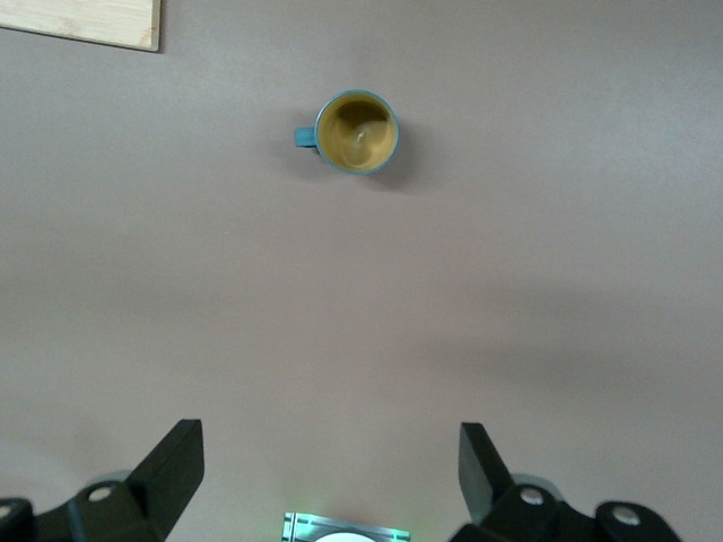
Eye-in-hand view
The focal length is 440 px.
Query: The surface at (313, 73) and the surface at (609, 398): which of them is farther from the lens?
Result: The surface at (609, 398).
Query: Would you say the surface at (64, 235) is behind the surface at (103, 461), depth-wise, from the camera's view? Answer yes or no.
Result: No.
Query: Measure the surface at (313, 73) to the surface at (103, 461), straight line. Report lengths in millimeters.
Result: 644mm.
Query: Find out if the surface at (611, 506) is farther than 70mm from the camera
Answer yes or no.
Result: Yes.
Query: Which has the larger distance to the camera, the surface at (307, 49) or the surface at (20, 372)?
Result: The surface at (20, 372).
Query: Kindly provide the distance between the surface at (611, 506) and the surface at (64, 235). Report lengths in millimeters.
Result: 669mm.
